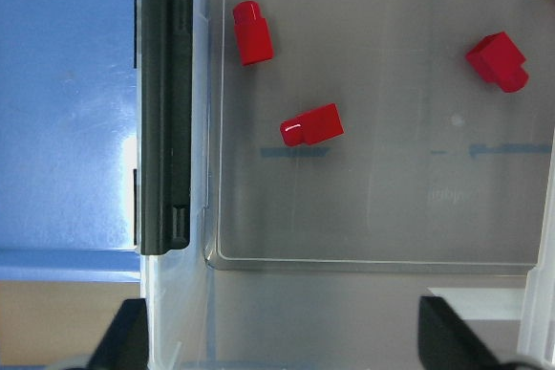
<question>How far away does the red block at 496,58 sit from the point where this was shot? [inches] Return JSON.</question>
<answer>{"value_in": 17.0}</answer>
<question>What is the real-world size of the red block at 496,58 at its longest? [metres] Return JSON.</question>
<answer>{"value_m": 0.062}</answer>
